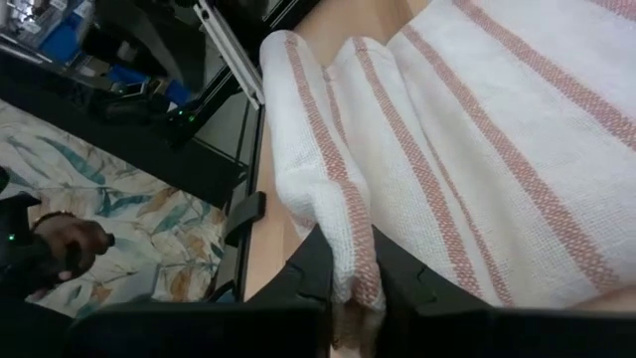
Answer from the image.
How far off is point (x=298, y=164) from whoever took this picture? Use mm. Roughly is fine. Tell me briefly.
125 millimeters.

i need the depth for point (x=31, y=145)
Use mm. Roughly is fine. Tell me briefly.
1921 millimeters or so.

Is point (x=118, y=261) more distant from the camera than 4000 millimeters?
No

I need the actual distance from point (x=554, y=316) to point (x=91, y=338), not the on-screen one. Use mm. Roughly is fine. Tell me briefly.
I'd say 52 millimeters.

